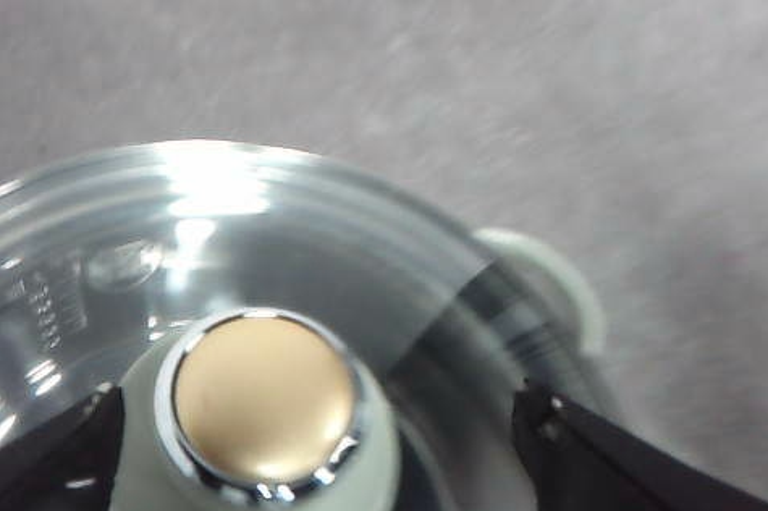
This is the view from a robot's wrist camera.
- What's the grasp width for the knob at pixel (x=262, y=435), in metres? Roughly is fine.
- 0.04 m.
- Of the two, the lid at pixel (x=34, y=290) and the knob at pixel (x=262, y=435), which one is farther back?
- The lid.
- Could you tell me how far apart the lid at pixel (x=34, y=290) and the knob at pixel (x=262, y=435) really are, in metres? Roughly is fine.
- 0.12 m.
